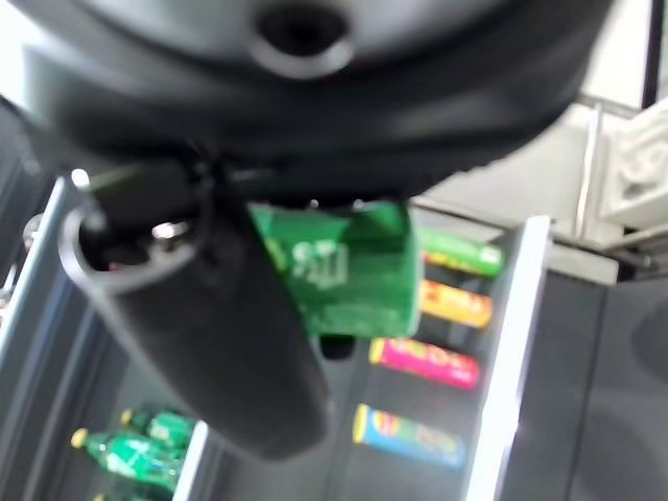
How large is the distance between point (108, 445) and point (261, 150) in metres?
0.79

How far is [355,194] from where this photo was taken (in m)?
0.07

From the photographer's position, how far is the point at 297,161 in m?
0.06

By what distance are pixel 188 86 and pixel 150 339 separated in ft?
0.14

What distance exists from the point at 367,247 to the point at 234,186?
0.04m

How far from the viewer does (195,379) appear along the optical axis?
0.213 feet

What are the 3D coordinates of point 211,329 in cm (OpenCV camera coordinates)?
(-2.3, 1.3, 6.0)

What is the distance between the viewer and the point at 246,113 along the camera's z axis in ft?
0.16

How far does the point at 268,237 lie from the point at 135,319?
0.136ft

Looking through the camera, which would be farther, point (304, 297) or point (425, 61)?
point (304, 297)

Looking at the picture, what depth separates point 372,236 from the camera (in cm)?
9.3

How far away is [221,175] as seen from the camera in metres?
0.06

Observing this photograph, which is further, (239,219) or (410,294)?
(410,294)

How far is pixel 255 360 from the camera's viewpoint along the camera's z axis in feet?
0.22

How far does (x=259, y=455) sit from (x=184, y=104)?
8.6cm

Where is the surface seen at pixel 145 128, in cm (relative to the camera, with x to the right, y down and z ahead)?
(-3.1, -2.2, 5.2)

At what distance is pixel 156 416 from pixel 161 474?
13.5cm

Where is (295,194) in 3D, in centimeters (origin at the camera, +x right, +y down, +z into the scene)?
(-0.9, -1.6, 7.4)

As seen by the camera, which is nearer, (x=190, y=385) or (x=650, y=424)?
(x=190, y=385)

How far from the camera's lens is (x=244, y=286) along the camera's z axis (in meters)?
0.06

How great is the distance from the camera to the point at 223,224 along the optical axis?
0.199 feet

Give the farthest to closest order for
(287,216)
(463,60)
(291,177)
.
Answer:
(287,216), (291,177), (463,60)

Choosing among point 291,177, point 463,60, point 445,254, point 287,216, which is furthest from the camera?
point 445,254
